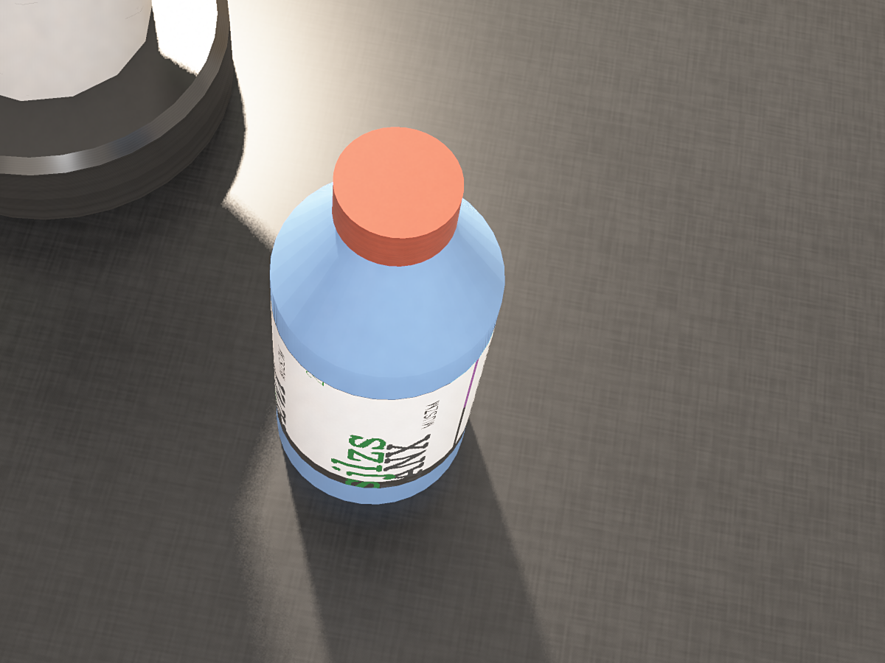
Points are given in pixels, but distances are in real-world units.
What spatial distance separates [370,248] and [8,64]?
17.0 cm

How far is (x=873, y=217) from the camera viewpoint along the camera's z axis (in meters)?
0.477

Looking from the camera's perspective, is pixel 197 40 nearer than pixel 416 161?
No

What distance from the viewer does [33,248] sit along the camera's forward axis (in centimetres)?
44.0

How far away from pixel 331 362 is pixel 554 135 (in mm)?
186

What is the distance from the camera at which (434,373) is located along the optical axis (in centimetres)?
32.9

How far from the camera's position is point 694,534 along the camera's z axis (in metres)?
0.417

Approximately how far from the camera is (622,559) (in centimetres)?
41.1

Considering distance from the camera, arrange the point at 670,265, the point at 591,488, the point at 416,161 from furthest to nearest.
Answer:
1. the point at 670,265
2. the point at 591,488
3. the point at 416,161

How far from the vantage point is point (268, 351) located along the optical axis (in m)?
0.431

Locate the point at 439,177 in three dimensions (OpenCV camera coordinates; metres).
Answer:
(-0.001, -0.035, 0.303)

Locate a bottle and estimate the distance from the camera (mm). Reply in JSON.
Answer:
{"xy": [382, 318], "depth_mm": 317}

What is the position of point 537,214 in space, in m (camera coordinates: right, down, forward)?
(0.033, -0.041, 0.464)

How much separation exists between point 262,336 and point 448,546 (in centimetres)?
9.3

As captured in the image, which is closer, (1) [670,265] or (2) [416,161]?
(2) [416,161]

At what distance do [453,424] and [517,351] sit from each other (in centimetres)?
6.9

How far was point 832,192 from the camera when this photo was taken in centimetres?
48.0

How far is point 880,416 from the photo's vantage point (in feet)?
1.448
